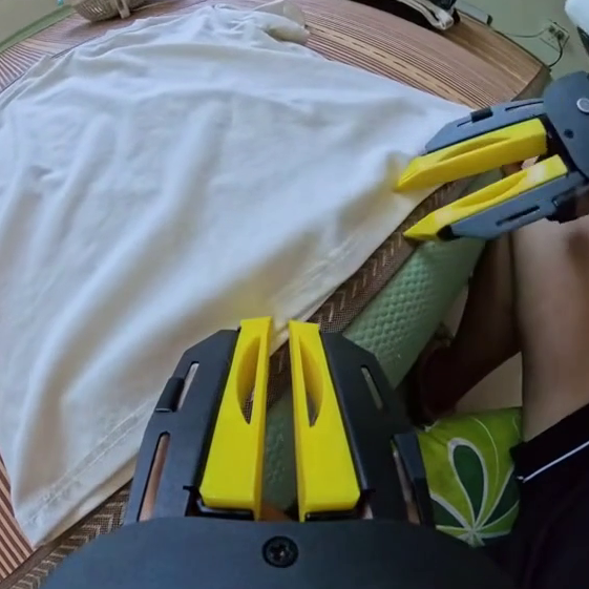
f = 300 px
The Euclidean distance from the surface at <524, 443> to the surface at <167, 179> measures 54.6 cm.
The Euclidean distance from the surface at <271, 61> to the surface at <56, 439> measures 51.8 cm.
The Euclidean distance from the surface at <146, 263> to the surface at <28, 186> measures 19.3 cm.
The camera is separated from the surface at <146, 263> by 22.3 cm.
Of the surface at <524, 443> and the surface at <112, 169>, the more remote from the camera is the surface at <524, 443>.
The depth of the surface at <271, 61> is 36.5 cm.
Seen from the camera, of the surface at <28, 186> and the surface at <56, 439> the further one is the surface at <28, 186>.
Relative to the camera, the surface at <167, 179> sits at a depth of 25.9 cm.
